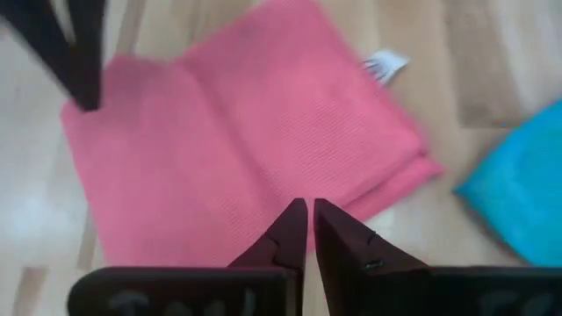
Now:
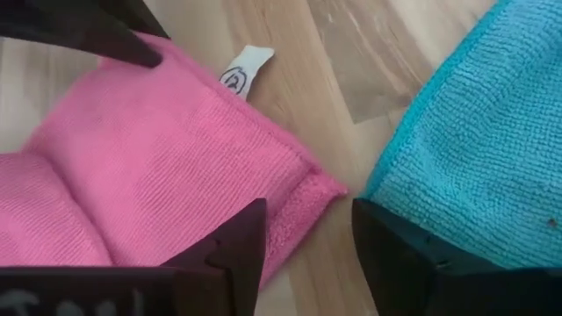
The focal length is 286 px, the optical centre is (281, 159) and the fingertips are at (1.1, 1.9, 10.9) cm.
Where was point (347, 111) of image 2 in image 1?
[457, 117]
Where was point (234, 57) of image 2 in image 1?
[378, 49]
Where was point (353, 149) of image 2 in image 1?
[456, 146]
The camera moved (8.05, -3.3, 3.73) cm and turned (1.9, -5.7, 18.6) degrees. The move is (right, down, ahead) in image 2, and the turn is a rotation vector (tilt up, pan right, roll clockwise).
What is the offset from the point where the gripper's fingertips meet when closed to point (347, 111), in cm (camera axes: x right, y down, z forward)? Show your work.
In image 1: (457, 117)
Lens distortion: small
Without the rotation = (457, 117) rotated by (-1.9, 5.7, -18.6) degrees = (474, 62)
Shift in x = 474 - 347 = 127 px
Pixels from centre = 474 - 281 = 193 px
Depth = (focal length * move right - pixels from centre * move ahead) / shift = (286 * 8.05 - 193 * 3.73) / 127 = (2302.3 - 719.89) / 127 = 1582.41 / 127 = 12.5 cm
Right of the camera = (x - centre x) * depth / focal length = (347 - 281) * 12.5 / 286 = 2.9 cm
Down from the camera = (y - centre y) * depth / focal length = (111 - 159) * 12.5 / 286 = -2.1 cm
Offset = (right, down, depth) - fingertips = (2.9, -2.1, 12.5) - (1.1, 1.9, 10.9) = (1.8, -4.0, 1.6) cm
Is that point where the fingertips would close? no
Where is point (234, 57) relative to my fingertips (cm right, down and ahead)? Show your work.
In image 1: (378, 49)
Lens distortion: small
Without the rotation = (378, 49) rotated by (-1.9, 5.7, -18.6) degrees = (369, 26)
Shift in x = 369 - 234 = 135 px
Pixels from centre = 369 - 281 = 88 px
Depth = (focal length * move right - pixels from centre * move ahead) / shift = (286 * 8.05 - 88 * 3.73) / 135 = (2302.3 - 328.24) / 135 = 1974.06 / 135 = 14.6 cm
Right of the camera = (x - centre x) * depth / focal length = (234 - 281) * 14.6 / 286 = -2.4 cm
Down from the camera = (y - centre y) * depth / focal length = (57 - 159) * 14.6 / 286 = -5.2 cm
Offset = (right, down, depth) - fingertips = (-2.4, -5.2, 14.6) - (1.1, 1.9, 10.9) = (-3.5, -7.1, 3.7) cm
Is that point where the fingertips would close? no
